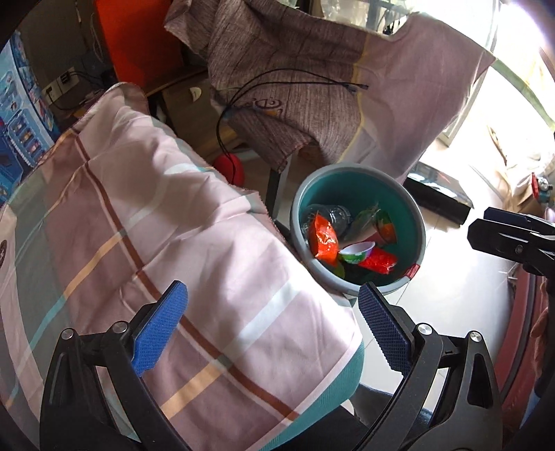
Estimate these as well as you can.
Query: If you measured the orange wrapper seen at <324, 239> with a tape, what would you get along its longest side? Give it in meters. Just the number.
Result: 0.077
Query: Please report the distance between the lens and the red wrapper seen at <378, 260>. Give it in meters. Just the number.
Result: 0.311
